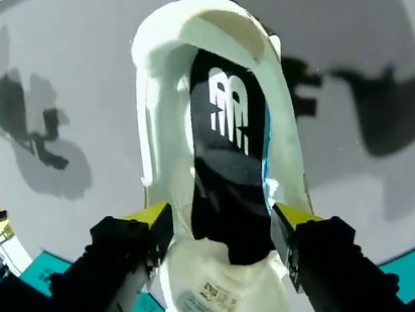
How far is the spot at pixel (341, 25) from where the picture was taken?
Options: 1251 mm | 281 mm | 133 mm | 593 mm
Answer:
133 mm
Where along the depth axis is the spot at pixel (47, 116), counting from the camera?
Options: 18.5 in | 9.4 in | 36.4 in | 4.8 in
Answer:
9.4 in
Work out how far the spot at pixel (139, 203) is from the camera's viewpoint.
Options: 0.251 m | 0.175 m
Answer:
0.251 m
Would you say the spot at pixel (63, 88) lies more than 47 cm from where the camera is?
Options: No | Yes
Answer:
No
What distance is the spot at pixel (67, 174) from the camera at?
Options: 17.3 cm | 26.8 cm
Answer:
26.8 cm
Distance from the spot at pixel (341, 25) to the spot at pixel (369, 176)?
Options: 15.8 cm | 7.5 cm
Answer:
15.8 cm
